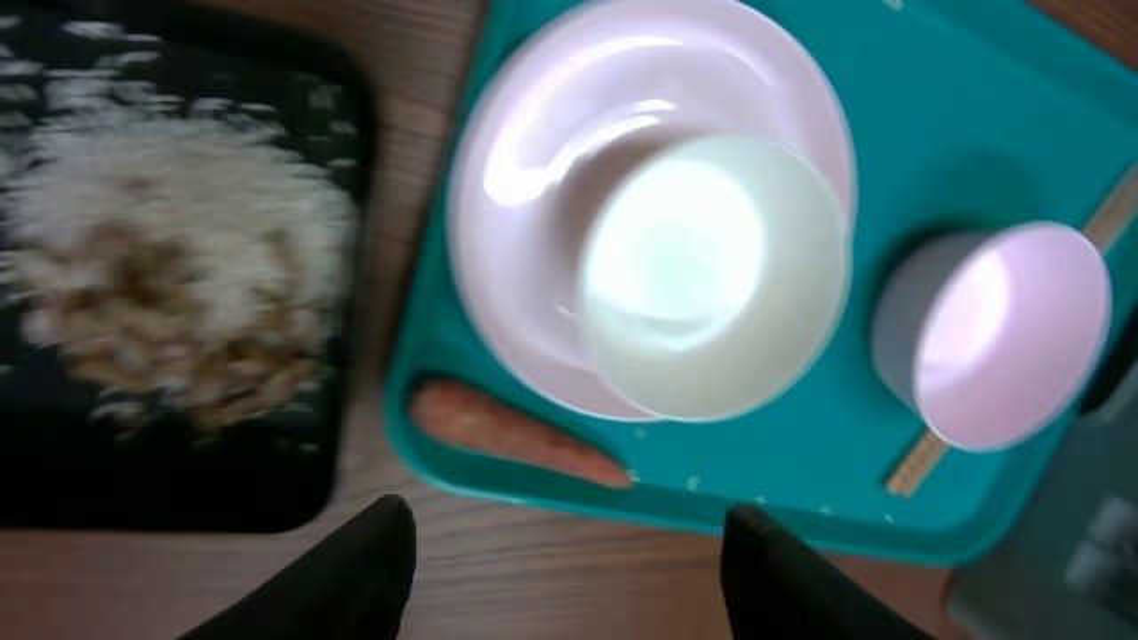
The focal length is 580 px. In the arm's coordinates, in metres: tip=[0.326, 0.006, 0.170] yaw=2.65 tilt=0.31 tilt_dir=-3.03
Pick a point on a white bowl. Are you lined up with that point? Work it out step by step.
White bowl: at (713, 287)
Going straight down, the gripper lands at: (470, 300)
Gap right in the picture: about 0.117 m
Gap up in the picture: about -0.002 m
Picture right, in the arm's axes = (cos(yaw), sin(yaw)) = (cos(2.65), sin(2.65)) = (-0.882, 0.472)
Picture up, in the arm's axes = (-sin(yaw), cos(yaw)) = (-0.472, -0.882)
Move = gap right * picture right + gap up * picture up = 0.117 * (-0.882, 0.472) + (-0.002) * (-0.472, -0.882) = (-0.102, 0.057) m
Target = tip + move = (0.326, 0.006) + (-0.102, 0.057) = (0.224, 0.063) m
Distance to move = sqrt((-0.102)^2 + 0.057^2) = 0.117 m
Lined up (within 0.02 m)? 0.117 >= 0.02, so no
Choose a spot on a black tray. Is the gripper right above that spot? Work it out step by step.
Black tray: at (89, 479)
Going straight down, the gripper lands at: (470, 300)
Gap right in the picture: about -0.156 m
Gap up in the picture: about -0.067 m
Picture right, in the arm's axes = (cos(yaw), sin(yaw)) = (cos(2.65), sin(2.65)) = (-0.882, 0.472)
Picture up, in the arm's axes = (-sin(yaw), cos(yaw)) = (-0.472, -0.882)
Move = gap right * picture right + gap up * picture up = -0.156 * (-0.882, 0.472) + (-0.067) * (-0.472, -0.882) = (0.169, -0.015) m
Target = tip + move = (0.326, 0.006) + (0.169, -0.015) = (0.495, -0.009) m
Distance to move = sqrt(0.169^2 + (-0.015)^2) = 0.170 m
Lined up (within 0.02 m)? 0.170 >= 0.02, so no
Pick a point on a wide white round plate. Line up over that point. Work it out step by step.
Wide white round plate: at (642, 73)
Going straight down, the gripper lands at: (470, 300)
Gap right in the picture: about 0.076 m
Gap up in the picture: about 0.092 m
Picture right, in the arm's axes = (cos(yaw), sin(yaw)) = (cos(2.65), sin(2.65)) = (-0.882, 0.472)
Picture up, in the arm's axes = (-sin(yaw), cos(yaw)) = (-0.472, -0.882)
Move = gap right * picture right + gap up * picture up = 0.076 * (-0.882, 0.472) + 0.092 * (-0.472, -0.882) = (-0.110, -0.045) m
Target = tip + move = (0.326, 0.006) + (-0.110, -0.045) = (0.216, -0.039) m
Distance to move = sqrt((-0.110)^2 + (-0.045)^2) = 0.119 m
Lined up to begin with (within 0.02 m)? 0.119 >= 0.02, so no
